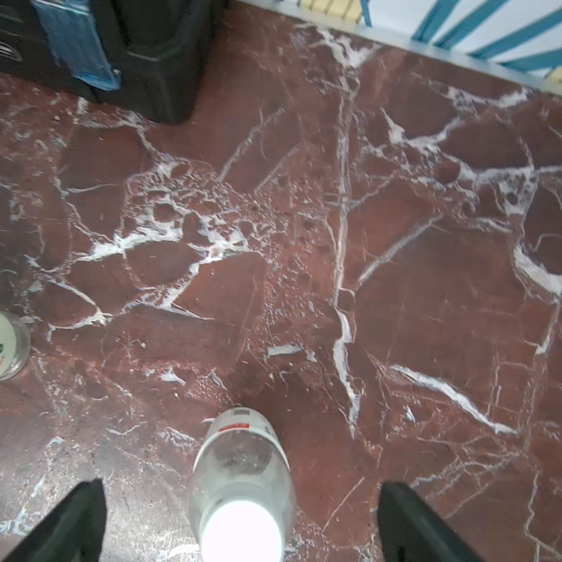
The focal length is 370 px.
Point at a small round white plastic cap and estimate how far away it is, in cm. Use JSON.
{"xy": [241, 539], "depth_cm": 16.7}
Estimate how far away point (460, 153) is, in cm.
39.4
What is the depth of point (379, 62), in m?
0.410
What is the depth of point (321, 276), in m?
0.375
